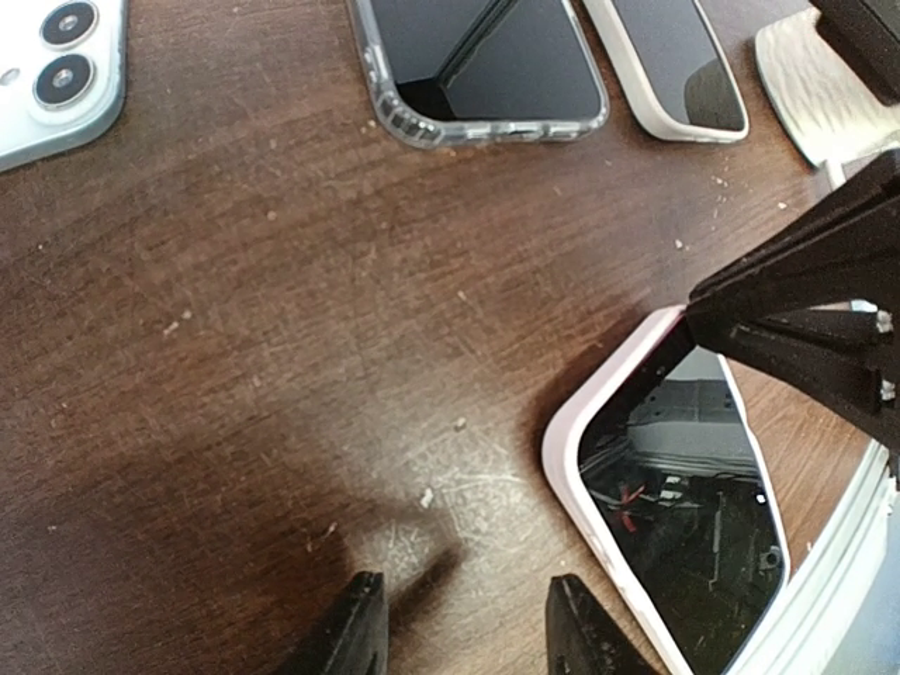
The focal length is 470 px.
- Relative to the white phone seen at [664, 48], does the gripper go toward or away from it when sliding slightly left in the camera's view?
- Away from
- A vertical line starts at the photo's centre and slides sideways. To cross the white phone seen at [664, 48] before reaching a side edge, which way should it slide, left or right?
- Right
